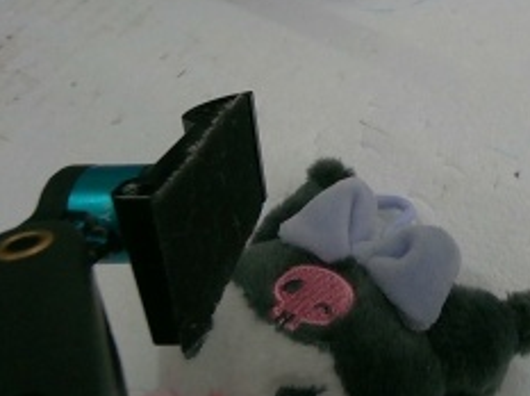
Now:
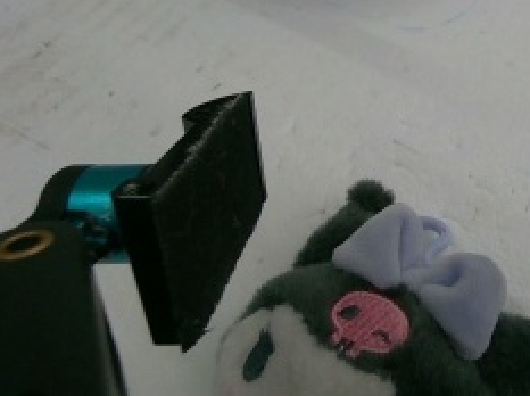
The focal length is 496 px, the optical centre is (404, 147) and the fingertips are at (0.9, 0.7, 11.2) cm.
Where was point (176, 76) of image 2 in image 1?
[140, 64]
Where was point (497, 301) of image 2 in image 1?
[448, 272]
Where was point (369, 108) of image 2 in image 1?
[336, 89]
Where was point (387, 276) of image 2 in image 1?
[335, 249]
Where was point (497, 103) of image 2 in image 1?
[467, 81]
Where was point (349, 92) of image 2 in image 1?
[315, 74]
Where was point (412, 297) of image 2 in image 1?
[360, 269]
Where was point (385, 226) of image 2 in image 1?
[335, 200]
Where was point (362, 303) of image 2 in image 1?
[307, 277]
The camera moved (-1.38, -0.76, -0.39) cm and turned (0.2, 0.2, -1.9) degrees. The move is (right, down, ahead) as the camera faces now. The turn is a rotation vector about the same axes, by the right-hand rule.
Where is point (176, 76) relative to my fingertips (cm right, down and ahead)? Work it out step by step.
In image 1: (140, 64)
Lens distortion: small
Corrected for the turn = (140, 64) rotated by (-0.2, -0.2, 1.9) degrees = (141, 57)
Disparity in x = 141 - 176 = -35 px
Pixels from centre = 141 - 404 = -263 px
Depth = (focal length * move right - pixels from centre * move ahead) / disparity = (496 * (-1.38) - (-263) * (-0.39)) / (-35) = (-684.48 - 102.57) / (-35) = -787.05 / (-35) = 22.5 cm
Right of the camera = (x - centre x) * depth / focal length = (176 - 404) * 22.5 / 496 = -10.3 cm
Down from the camera = (y - centre y) * depth / focal length = (76 - 147) * 22.5 / 496 = -3.2 cm
Offset = (right, down, depth) - fingertips = (-10.3, -3.2, 22.5) - (0.9, 0.7, 11.2) = (-11.2, -3.9, 11.3) cm
Would the fingertips close on that exact spot? no
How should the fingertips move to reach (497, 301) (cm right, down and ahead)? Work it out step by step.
In image 1: (448, 272)
Lens distortion: small
Corrected for the turn = (448, 272) rotated by (-0.2, -0.2, 1.9) degrees = (442, 275)
Disparity in x = 442 - 497 = -55 px
Pixels from centre = 442 - 404 = 38 px
Depth = (focal length * move right - pixels from centre * move ahead) / disparity = (496 * (-1.38) - 38 * (-0.39)) / (-55) = (-684.48 - (-14.82)) / (-55) = -669.66 / (-55) = 12.2 cm
Right of the camera = (x - centre x) * depth / focal length = (497 - 404) * 12.2 / 496 = 2.3 cm
Down from the camera = (y - centre y) * depth / focal length = (301 - 147) * 12.2 / 496 = 3.8 cm
Offset = (right, down, depth) - fingertips = (2.3, 3.8, 12.2) - (0.9, 0.7, 11.2) = (1.4, 3.1, 1.0) cm
Would the fingertips close on that exact spot? no
